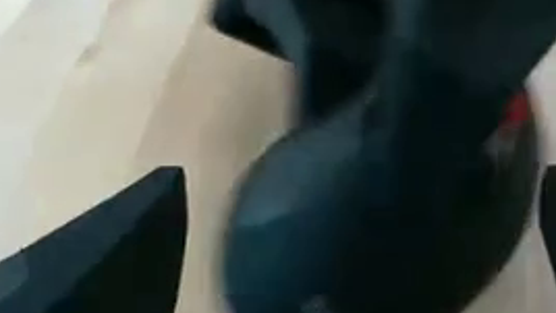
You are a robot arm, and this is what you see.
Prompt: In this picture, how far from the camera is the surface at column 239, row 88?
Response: about 27.2 cm

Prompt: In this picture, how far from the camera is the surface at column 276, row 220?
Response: about 13.5 cm

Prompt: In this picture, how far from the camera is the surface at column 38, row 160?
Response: about 25.8 cm

